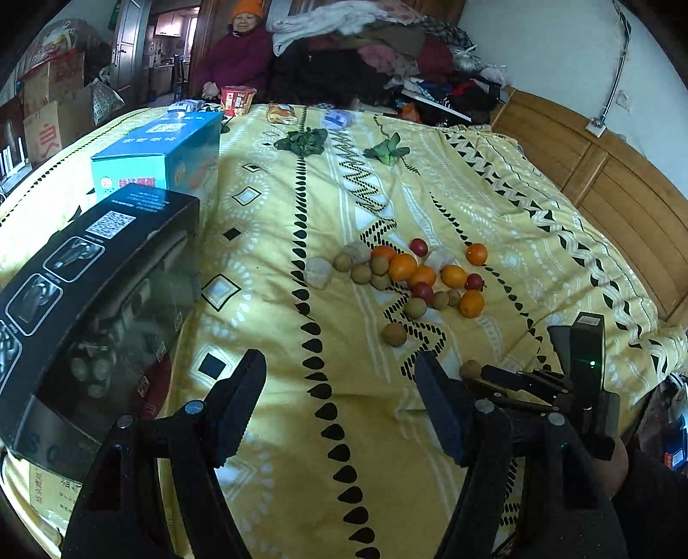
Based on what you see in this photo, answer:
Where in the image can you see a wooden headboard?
(624,181)

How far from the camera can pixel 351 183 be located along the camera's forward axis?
51.3 cm

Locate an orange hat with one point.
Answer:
[247,8]

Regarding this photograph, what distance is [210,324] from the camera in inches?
8.71

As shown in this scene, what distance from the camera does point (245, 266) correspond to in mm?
276

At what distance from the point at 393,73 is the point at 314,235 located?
1333 millimetres

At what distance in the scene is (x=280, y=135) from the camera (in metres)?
0.64

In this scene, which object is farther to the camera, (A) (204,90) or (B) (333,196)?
(A) (204,90)

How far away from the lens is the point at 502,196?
655 mm

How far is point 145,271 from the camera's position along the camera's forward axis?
4.47 inches

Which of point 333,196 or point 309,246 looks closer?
point 309,246

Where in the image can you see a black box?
(95, 275)

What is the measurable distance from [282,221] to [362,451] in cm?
29.9

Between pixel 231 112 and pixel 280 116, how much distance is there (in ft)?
0.60

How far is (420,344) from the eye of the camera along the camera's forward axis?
0.906 feet

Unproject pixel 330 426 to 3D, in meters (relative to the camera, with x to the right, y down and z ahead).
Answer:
(-0.010, 0.109, 0.187)

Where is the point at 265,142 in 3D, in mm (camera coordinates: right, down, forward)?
(-198, -366, 580)

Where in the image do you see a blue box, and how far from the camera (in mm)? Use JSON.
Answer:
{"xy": [159, 159], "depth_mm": 141}

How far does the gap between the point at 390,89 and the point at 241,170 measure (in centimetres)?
123.8

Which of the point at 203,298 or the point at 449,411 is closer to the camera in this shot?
the point at 449,411

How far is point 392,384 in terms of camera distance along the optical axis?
228mm

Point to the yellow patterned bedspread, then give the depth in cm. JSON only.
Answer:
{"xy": [280, 224], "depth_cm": 35.1}
